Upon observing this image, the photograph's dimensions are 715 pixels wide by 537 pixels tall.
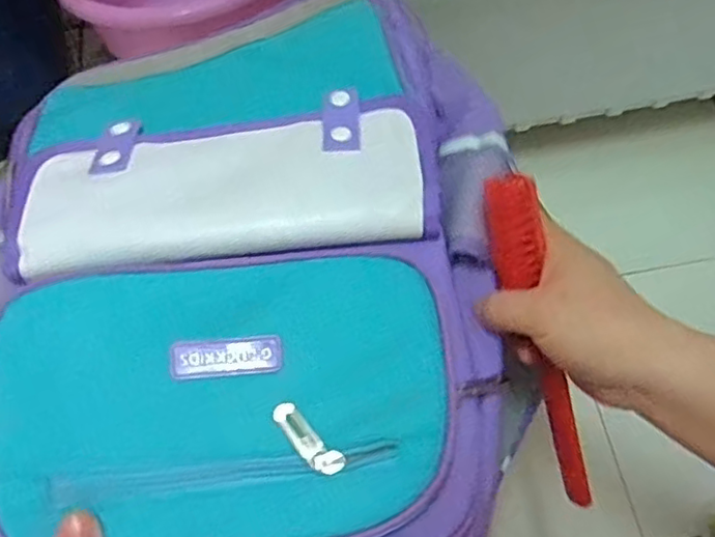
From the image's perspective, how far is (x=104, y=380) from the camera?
1.127 ft

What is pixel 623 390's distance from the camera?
346 millimetres

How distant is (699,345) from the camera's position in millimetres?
330

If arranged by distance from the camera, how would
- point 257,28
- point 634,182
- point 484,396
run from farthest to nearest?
point 634,182
point 257,28
point 484,396

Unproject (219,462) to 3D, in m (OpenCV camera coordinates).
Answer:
(-0.071, 0.100, 0.340)

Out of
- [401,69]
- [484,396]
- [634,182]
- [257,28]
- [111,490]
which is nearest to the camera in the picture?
[111,490]

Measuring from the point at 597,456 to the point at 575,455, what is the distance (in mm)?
313

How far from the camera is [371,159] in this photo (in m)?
0.410

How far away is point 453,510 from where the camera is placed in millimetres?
354

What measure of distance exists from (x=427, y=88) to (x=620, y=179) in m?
0.557

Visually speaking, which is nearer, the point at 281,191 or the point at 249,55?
the point at 281,191

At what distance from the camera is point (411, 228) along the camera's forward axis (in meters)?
0.386

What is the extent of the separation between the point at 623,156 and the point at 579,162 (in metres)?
0.057

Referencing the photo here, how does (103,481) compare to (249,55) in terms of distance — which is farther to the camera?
(249,55)

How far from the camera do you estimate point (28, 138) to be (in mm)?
454

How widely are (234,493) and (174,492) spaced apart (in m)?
0.030

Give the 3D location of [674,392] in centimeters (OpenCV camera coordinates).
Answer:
(15.9, 6.2, 33.1)

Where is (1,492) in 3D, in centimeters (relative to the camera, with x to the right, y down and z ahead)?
(-17.0, 10.7, 31.5)

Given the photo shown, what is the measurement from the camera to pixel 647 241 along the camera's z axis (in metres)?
0.903

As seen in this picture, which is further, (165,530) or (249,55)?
(249,55)

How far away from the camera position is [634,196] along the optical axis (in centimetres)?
90.5

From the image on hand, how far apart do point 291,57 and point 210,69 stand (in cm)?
6.0

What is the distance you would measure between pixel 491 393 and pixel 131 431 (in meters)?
0.198
